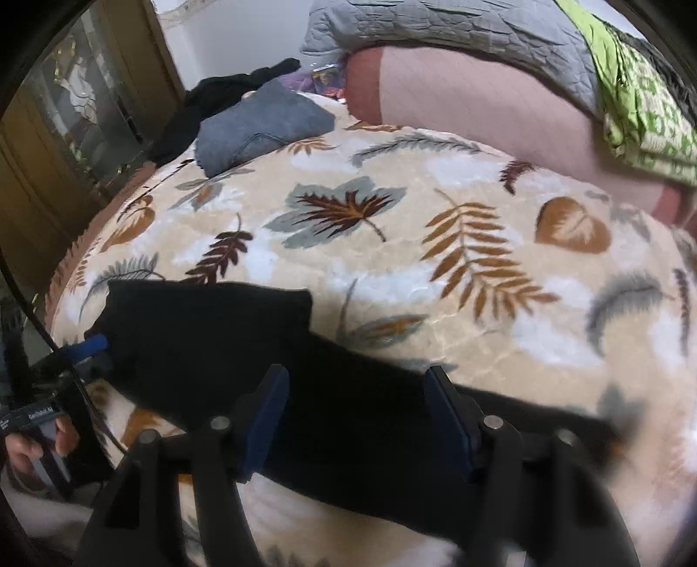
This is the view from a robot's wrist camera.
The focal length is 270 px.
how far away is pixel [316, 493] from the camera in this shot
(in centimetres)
15.5
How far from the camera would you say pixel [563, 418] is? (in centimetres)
15.6
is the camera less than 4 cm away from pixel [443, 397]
Nope
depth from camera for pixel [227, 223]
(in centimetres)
31.5
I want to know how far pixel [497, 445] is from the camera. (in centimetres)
6.2
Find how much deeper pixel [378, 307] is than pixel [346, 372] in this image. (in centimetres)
4.0
